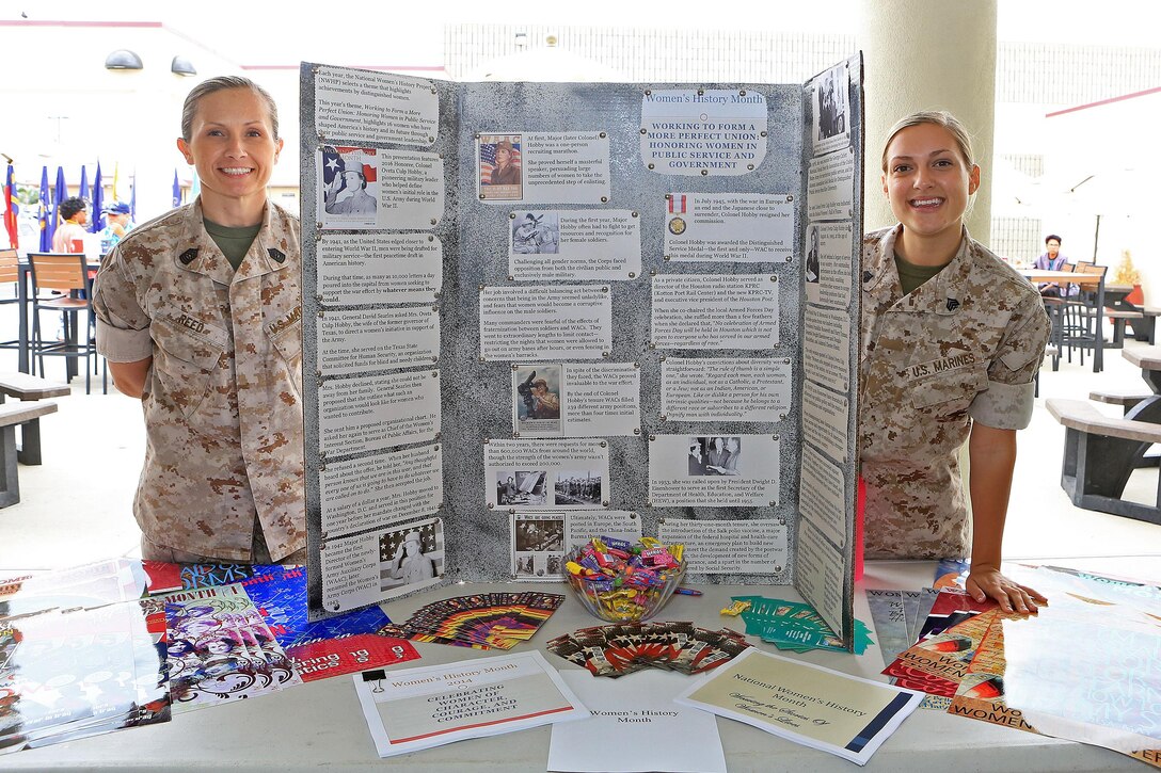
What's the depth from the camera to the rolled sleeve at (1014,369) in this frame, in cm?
Approximately 248.6 centimeters
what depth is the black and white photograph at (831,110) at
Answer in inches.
Approximately 85.7 inches
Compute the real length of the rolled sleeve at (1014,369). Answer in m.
Approximately 0.232 meters
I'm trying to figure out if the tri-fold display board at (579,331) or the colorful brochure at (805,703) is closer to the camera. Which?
The colorful brochure
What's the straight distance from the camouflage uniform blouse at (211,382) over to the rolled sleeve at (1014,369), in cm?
Approximately 138.6 centimeters
